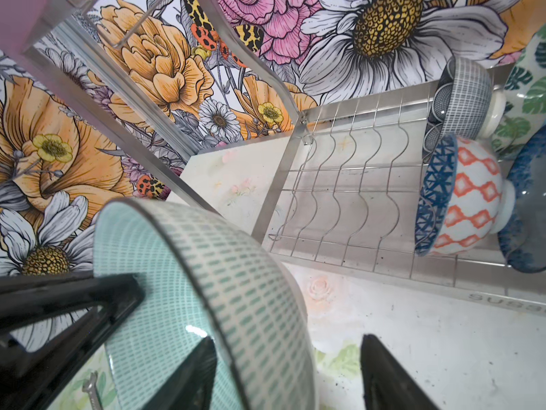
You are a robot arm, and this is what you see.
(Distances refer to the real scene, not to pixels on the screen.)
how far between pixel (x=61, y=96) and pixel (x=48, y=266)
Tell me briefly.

Approximately 52.9 centimetres.

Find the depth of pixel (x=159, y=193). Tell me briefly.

Close to 74.3 centimetres.

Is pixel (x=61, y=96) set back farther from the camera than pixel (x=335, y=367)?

Nope.

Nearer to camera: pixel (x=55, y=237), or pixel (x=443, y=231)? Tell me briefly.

Should be pixel (x=443, y=231).

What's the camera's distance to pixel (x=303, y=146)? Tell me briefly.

51.0 centimetres from the camera.

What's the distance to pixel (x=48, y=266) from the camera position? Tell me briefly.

53.9 centimetres.

